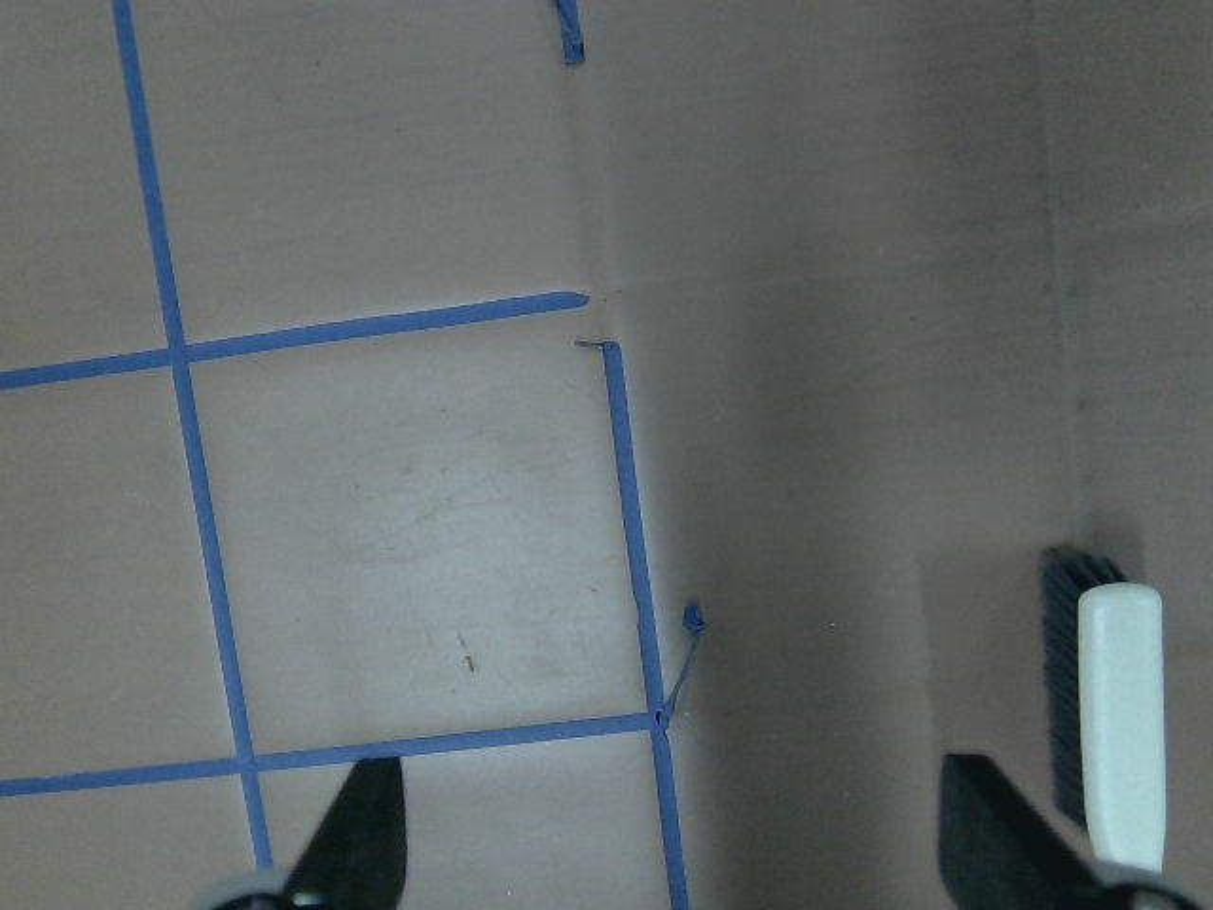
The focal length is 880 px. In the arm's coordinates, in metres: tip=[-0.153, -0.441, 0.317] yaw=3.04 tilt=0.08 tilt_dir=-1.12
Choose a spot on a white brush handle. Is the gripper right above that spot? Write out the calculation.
White brush handle: at (1119, 615)
Where the gripper would land: (665, 536)
Gap right in the picture ~ 0.217 m
Gap up in the picture ~ -0.035 m
Picture right, in the arm's axes = (cos(yaw), sin(yaw)) = (cos(3.04), sin(3.04)) = (-0.995, 0.101)
Picture up, in the arm's axes = (-sin(yaw), cos(yaw)) = (-0.101, -0.995)
Move = gap right * picture right + gap up * picture up = 0.217 * (-0.995, 0.101) + (-0.035) * (-0.101, -0.995) = (-0.212, 0.057) m
Goal = tip + move = (-0.153, -0.441) + (-0.212, 0.057) = (-0.365, -0.384) m
Length of the move = sqrt((-0.212)**2 + 0.057**2) = 0.220 m
Lined up (within 0.02 m)? 0.220 >= 0.02, so no
